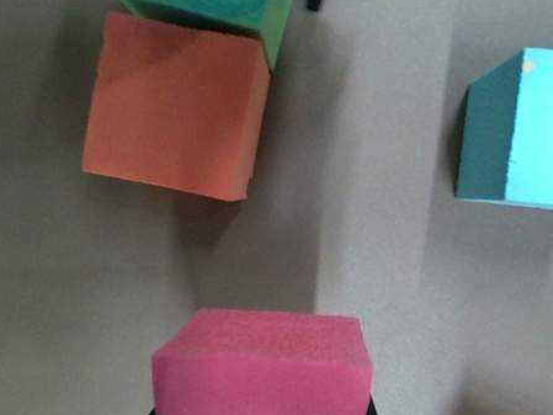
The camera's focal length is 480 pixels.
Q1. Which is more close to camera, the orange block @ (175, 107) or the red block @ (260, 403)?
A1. The red block.

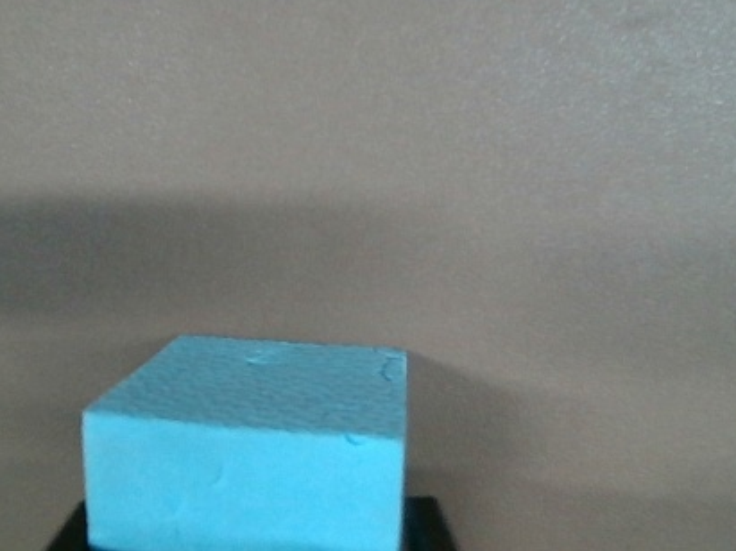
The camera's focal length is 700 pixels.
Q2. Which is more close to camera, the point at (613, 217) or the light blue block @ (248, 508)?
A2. The light blue block @ (248, 508).

